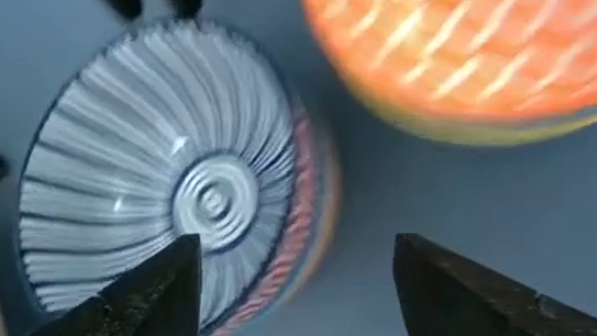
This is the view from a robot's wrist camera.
greater camera distance (the spot at pixel (367, 268), the spot at pixel (425, 12))	the spot at pixel (367, 268)
distance from the spot at pixel (335, 314) to the spot at pixel (115, 56)	14.9 centimetres
estimated depth of the spot at pixel (309, 84)	24.1 centimetres
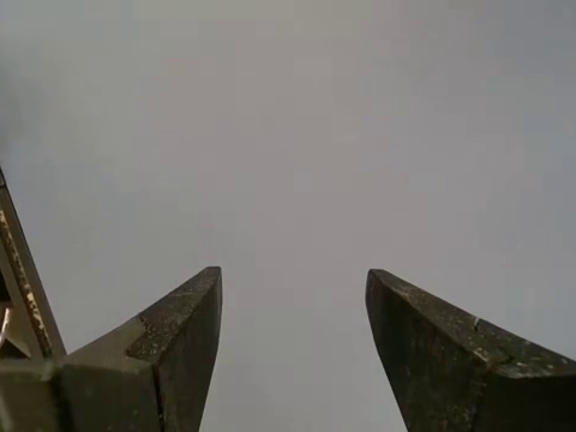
distance from the spot at pixel (347, 385) to the spot at pixel (10, 259)	21.3 centimetres
estimated depth of the spot at pixel (347, 385)	22.1 centimetres
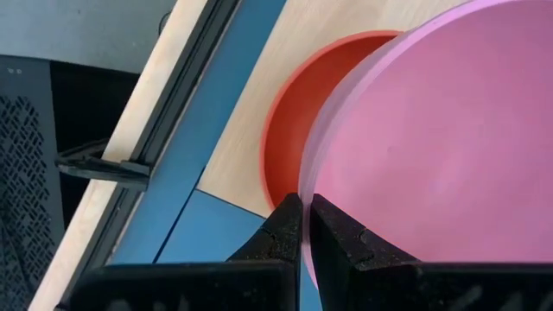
distance from the spot at pixel (181, 241) to the spot at pixel (177, 251)	1.3 centimetres
estimated depth of the spot at pixel (34, 208)	50.3 centimetres
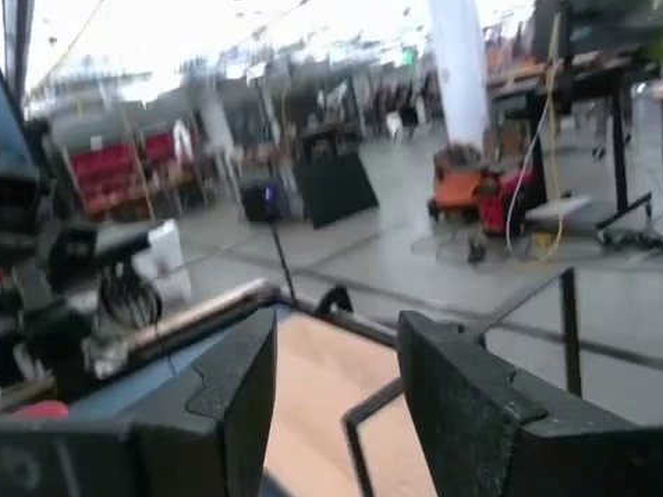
distance from the spot at pixel (219, 183) to the spot at pixel (630, 272)	391.6 centimetres
estimated depth of the spot at pixel (100, 20)	435.1 centimetres
